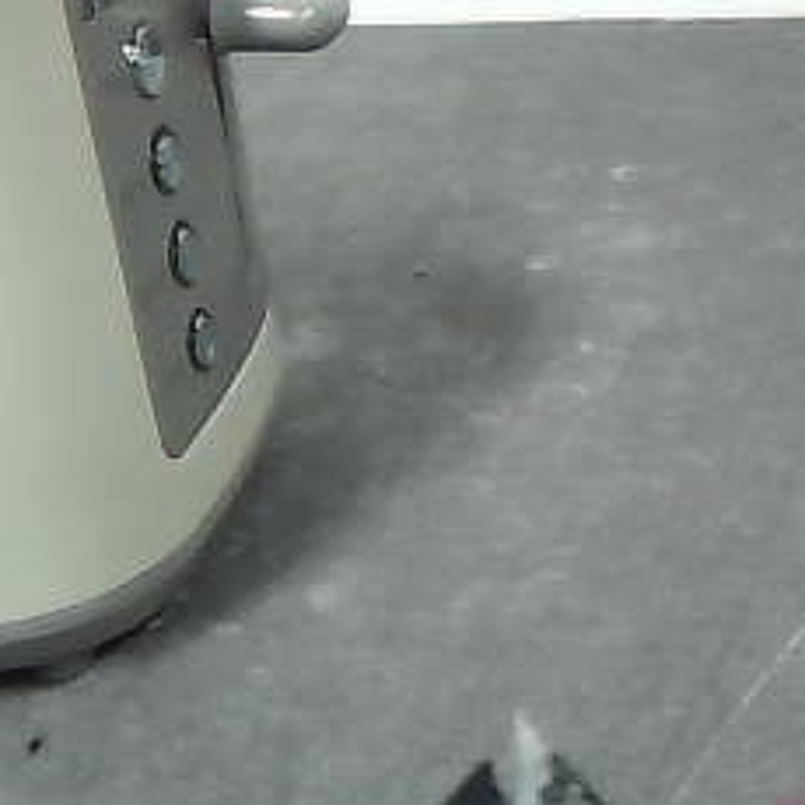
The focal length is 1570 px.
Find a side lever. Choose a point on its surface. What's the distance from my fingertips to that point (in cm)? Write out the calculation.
Where the fingertips would meet: pixel (523, 799), depth ≈ 13.4 cm
Side lever: pixel (271, 5), depth ≈ 34.4 cm
Forward = object depth − fingertip depth = 34.4 − 13.4 = 21.0 cm
Right of the fingertips ≈ -5.5 cm
Down from the fingertips ≈ -13.3 cm
Straight-line distance = √(forward² + right² + down²) = √(21.0² + (-5.5)² + (-13.3)²) = 25.5 cm
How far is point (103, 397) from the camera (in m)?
0.320
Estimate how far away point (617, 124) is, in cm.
62.9
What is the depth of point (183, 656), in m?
0.356
